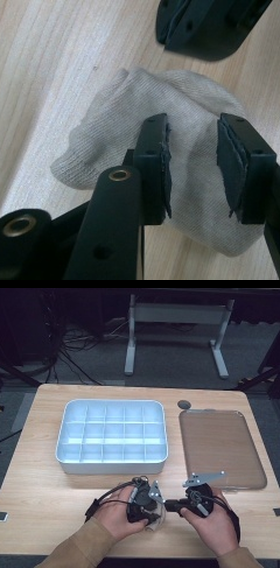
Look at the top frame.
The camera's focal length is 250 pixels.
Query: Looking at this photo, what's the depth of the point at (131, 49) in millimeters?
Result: 144
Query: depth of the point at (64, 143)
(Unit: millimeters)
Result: 137
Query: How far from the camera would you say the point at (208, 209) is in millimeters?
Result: 90
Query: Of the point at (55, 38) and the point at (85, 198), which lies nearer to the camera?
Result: point at (85, 198)
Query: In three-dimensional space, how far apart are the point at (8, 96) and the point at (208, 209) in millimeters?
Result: 119
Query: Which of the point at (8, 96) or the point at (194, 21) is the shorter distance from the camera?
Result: point at (194, 21)
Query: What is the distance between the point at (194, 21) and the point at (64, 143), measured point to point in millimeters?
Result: 93
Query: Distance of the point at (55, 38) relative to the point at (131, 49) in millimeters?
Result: 43
